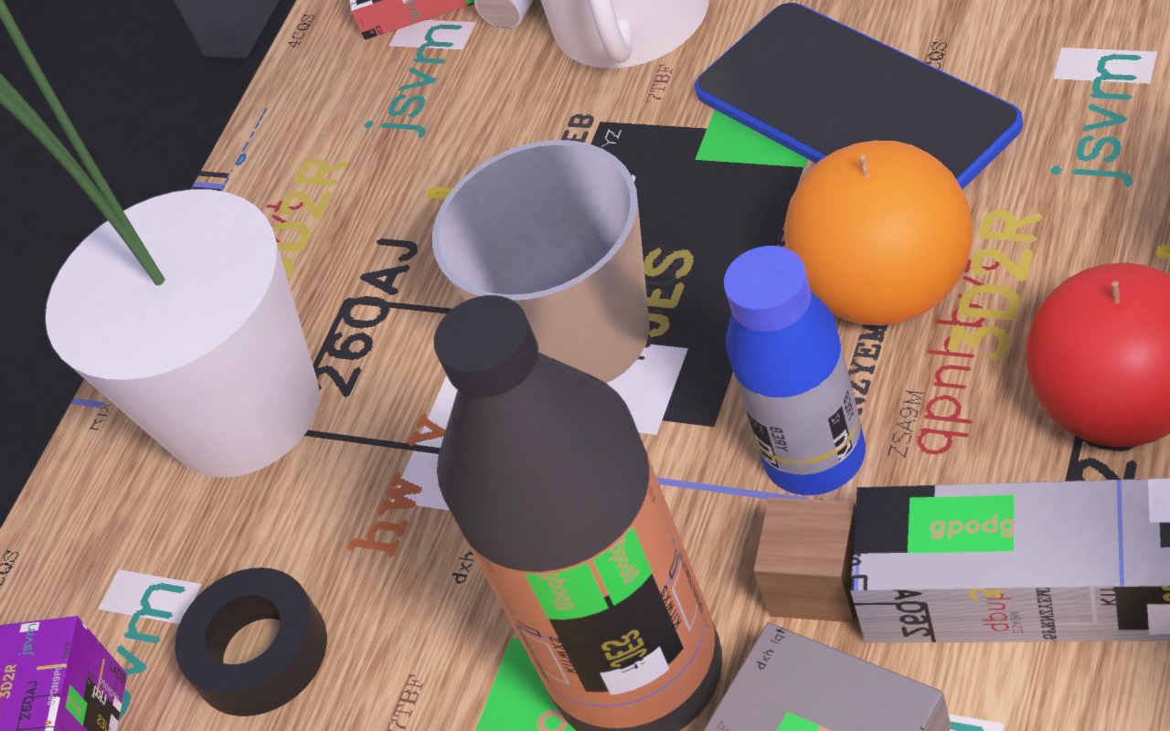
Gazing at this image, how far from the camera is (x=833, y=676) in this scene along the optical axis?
2.345ft

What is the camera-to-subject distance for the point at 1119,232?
2.760ft

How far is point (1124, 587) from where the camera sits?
0.696 meters

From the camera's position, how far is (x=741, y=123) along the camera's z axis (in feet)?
3.073

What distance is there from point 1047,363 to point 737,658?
6.36 inches

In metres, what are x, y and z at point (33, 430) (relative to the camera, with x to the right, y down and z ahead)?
(-0.589, 0.070, 2.139)

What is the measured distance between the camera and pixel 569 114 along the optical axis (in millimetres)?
970

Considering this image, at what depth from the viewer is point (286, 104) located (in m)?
1.027

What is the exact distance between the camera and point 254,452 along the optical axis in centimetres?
86.9

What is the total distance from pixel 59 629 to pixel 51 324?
130 millimetres

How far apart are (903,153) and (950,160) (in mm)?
77

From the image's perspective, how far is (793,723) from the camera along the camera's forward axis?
0.707 metres

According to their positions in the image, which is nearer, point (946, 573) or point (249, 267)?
point (946, 573)

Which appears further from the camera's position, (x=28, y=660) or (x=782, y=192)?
(x=782, y=192)

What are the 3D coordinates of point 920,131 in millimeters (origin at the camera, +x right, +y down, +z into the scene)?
(150, -105, 894)

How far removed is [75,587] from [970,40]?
1.557 ft
